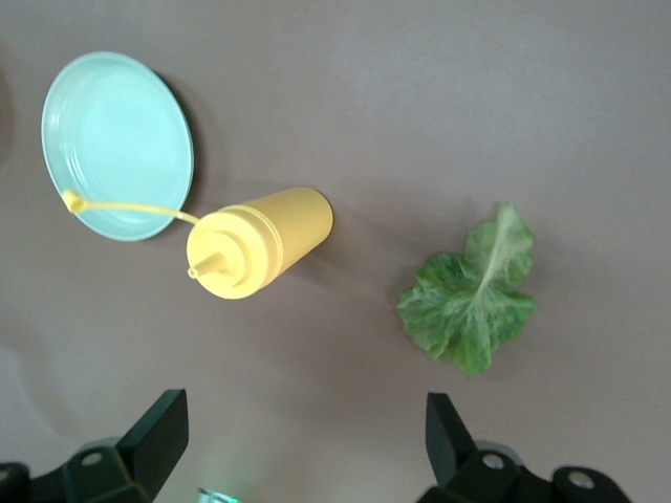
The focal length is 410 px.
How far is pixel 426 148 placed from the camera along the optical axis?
1.237 ft

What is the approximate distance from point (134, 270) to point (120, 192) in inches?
3.92

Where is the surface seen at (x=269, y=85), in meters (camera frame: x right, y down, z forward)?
(-0.068, -0.168, 0.404)

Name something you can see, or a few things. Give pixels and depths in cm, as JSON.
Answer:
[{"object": "yellow squeeze bottle", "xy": [258, 243], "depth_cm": 26.5}, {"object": "mint green plate", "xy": [114, 141], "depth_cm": 46.3}, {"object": "green lettuce leaf", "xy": [472, 303], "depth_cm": 38.2}]

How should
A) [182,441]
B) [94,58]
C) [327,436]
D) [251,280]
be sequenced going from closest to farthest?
[182,441] → [251,280] → [94,58] → [327,436]

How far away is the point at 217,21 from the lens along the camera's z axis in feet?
1.319

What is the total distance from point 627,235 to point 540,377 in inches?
6.20

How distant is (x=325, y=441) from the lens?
0.493 metres

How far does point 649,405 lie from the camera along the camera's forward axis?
0.378 m

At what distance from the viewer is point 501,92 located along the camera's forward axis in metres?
0.348

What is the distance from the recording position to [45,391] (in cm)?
61.5

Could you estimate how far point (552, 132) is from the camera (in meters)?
0.345

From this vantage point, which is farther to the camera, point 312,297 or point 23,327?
point 23,327

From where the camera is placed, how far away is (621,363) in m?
0.376

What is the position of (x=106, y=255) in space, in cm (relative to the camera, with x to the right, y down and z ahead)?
(-29.7, 0.3, 51.6)

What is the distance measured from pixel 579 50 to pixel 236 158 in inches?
12.94

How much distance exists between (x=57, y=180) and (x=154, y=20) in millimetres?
222
